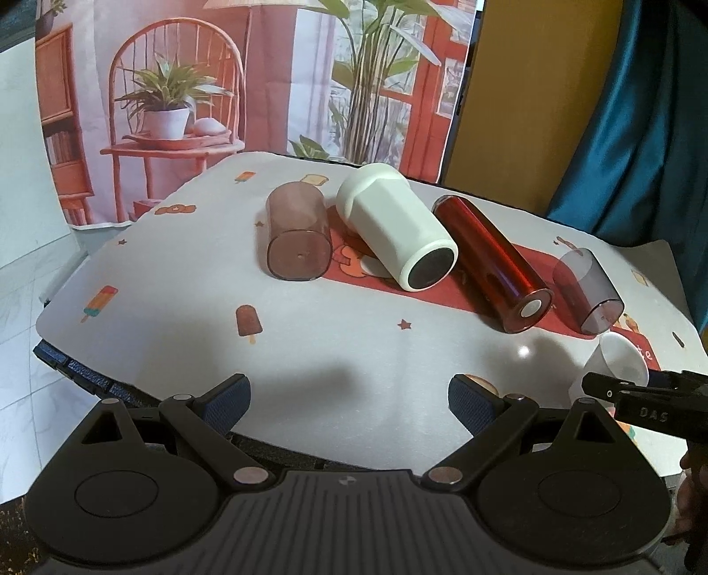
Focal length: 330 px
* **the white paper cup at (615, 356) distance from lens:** 24 centimetres.
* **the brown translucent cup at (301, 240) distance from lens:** 30 centimetres.
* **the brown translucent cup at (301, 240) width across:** 6 centimetres.
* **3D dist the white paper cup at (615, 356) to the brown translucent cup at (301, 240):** 32 centimetres.
